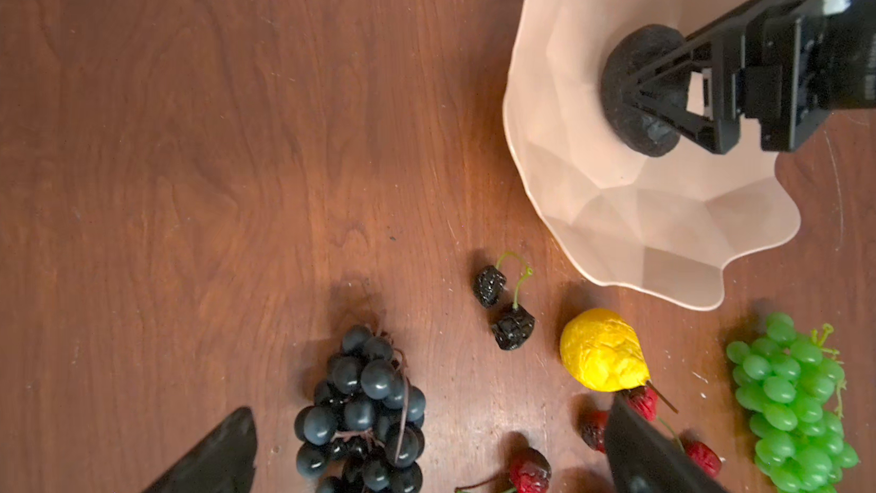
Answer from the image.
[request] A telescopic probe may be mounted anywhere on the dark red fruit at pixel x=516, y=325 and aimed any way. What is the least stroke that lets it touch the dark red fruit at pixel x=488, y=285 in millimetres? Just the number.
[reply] 9
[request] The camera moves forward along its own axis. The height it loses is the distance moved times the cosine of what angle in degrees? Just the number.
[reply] 14
